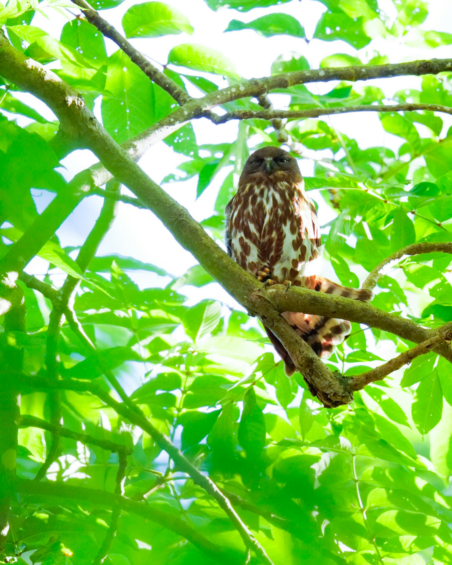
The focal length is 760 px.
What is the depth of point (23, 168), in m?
0.457
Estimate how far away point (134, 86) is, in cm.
84.1
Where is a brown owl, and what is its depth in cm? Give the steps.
Position in the image: (283, 243)
Edge pixels: (252, 154), (325, 357)
Span in pixels = √((325 − 252)² + (357 − 154)²) = 216 px
Real span ≈ 30.7 cm
Distance from the camera = focal length × real span / span in pixels = 760 × 30.7 / 216 = 108.0 cm
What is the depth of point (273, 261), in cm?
107.2
